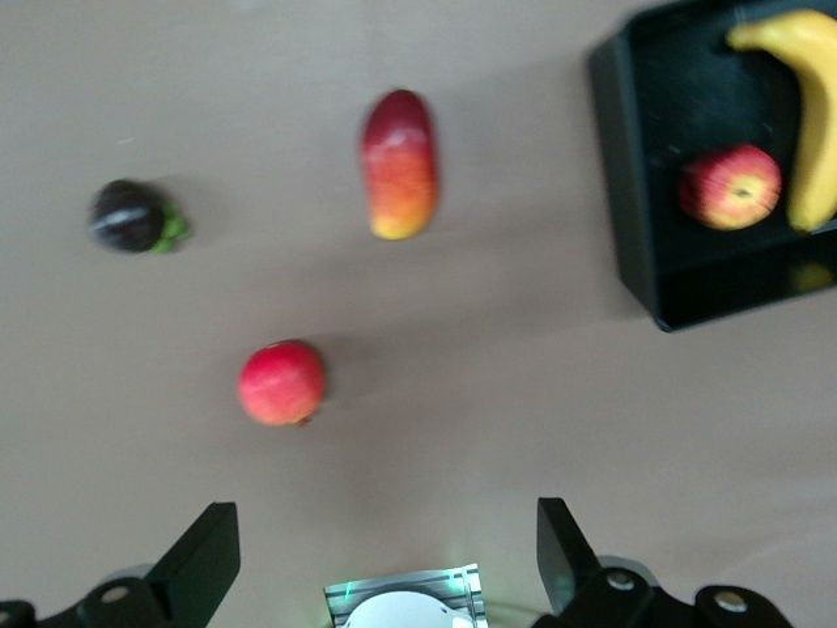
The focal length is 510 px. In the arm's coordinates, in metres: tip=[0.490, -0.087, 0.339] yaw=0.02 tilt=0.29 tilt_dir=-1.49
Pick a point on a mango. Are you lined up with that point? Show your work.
Mango: at (399, 164)
Spot straight below the gripper: (404, 252)
Gap right in the image ≈ 0.000 m
Gap up in the image ≈ 0.085 m
Image right, in the arm's axes = (cos(yaw), sin(yaw)) = (cos(0.02), sin(0.02)) = (1.000, 0.020)
Image up, in the arm's axes = (-sin(yaw), cos(yaw)) = (-0.020, 1.000)
Move = gap right * image right + gap up * image up = 0.000 * (1.000, 0.020) + 0.085 * (-0.020, 1.000) = (-0.002, 0.085) m
Target = tip + move = (0.490, -0.087) + (-0.002, 0.085) = (0.488, -0.002) m
Length of the move = sqrt((-0.002)^2 + 0.085^2) = 0.085 m
Lined up (within 0.02 m)? 0.085 >= 0.02, so no
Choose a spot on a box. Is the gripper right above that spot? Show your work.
Box: at (628, 196)
Spot straight below the gripper: (404, 252)
Gap right in the image ≈ 0.184 m
Gap up in the image ≈ 0.057 m
Image right, in the arm's axes = (cos(yaw), sin(yaw)) = (cos(0.02), sin(0.02)) = (1.000, 0.020)
Image up, in the arm's axes = (-sin(yaw), cos(yaw)) = (-0.020, 1.000)
Move = gap right * image right + gap up * image up = 0.184 * (1.000, 0.020) + 0.057 * (-0.020, 1.000) = (0.183, 0.061) m
Target = tip + move = (0.490, -0.087) + (0.183, 0.061) = (0.673, -0.026) m
Length of the move = sqrt(0.183^2 + 0.061^2) = 0.193 m
Lined up (within 0.02 m)? 0.193 >= 0.02, so no
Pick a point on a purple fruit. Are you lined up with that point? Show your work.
Purple fruit: at (127, 215)
Spot straight below the gripper: (404, 252)
Gap right in the image ≈ -0.224 m
Gap up in the image ≈ 0.049 m
Image right, in the arm's axes = (cos(yaw), sin(yaw)) = (cos(0.02), sin(0.02)) = (1.000, 0.020)
Image up, in the arm's axes = (-sin(yaw), cos(yaw)) = (-0.020, 1.000)
Move = gap right * image right + gap up * image up = -0.224 * (1.000, 0.020) + 0.049 * (-0.020, 1.000) = (-0.225, 0.045) m
Target = tip + move = (0.490, -0.087) + (-0.225, 0.045) = (0.265, -0.042) m
Length of the move = sqrt((-0.225)^2 + 0.045^2) = 0.229 m
Lined up (within 0.02 m)? 0.229 >= 0.02, so no
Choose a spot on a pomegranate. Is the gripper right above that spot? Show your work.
Pomegranate: at (281, 381)
Spot straight below the gripper: (404, 252)
Gap right in the image ≈ -0.114 m
Gap up in the image ≈ -0.102 m
Image right, in the arm's axes = (cos(yaw), sin(yaw)) = (cos(0.02), sin(0.02)) = (1.000, 0.020)
Image up, in the arm's axes = (-sin(yaw), cos(yaw)) = (-0.020, 1.000)
Move = gap right * image right + gap up * image up = -0.114 * (1.000, 0.020) + (-0.102) * (-0.020, 1.000) = (-0.112, -0.104) m
Target = tip + move = (0.490, -0.087) + (-0.112, -0.104) = (0.378, -0.191) m
Length of the move = sqrt((-0.112)^2 + (-0.104)^2) = 0.153 m
Lined up (within 0.02 m)? 0.153 >= 0.02, so no
